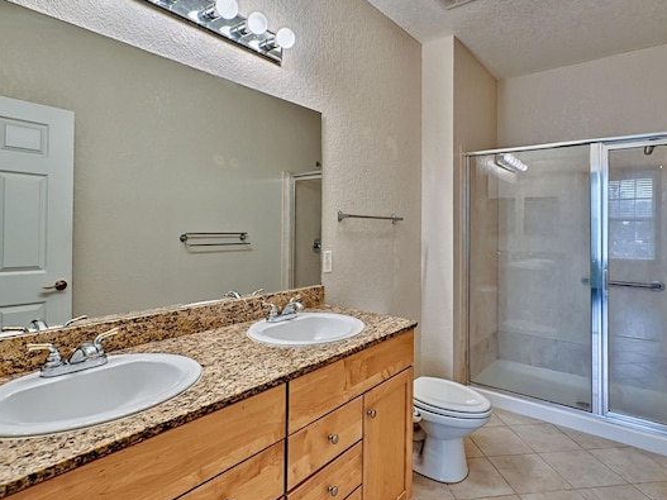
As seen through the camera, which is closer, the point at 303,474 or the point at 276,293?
the point at 303,474

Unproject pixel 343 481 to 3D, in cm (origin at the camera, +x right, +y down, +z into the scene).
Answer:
(3, 77, 128)

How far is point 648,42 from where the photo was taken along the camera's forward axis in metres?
2.65

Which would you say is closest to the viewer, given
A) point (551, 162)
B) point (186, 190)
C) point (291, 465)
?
point (291, 465)

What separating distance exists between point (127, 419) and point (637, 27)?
3419 mm

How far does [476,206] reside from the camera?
2.88m

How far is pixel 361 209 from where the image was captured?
7.11 feet

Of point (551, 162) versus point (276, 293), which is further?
point (551, 162)

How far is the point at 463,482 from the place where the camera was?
1.88 metres

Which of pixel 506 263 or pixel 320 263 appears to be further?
pixel 506 263

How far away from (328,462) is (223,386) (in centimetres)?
50

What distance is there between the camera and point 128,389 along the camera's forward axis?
1.08 meters

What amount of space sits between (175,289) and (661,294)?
2.99m

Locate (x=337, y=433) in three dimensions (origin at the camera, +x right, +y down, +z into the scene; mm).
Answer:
(13, 592, 1246)

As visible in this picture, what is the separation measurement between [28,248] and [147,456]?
0.70 meters

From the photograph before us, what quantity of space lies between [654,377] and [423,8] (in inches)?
111

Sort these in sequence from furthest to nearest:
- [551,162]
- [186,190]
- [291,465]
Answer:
[551,162], [186,190], [291,465]

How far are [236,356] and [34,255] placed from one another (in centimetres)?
63

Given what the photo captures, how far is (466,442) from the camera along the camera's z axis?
7.38 ft

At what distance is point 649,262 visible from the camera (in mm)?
2542

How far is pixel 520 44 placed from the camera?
2.72 metres

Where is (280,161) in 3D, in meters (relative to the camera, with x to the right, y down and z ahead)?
(-0.25, -0.41, 1.78)

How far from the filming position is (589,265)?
2562 millimetres
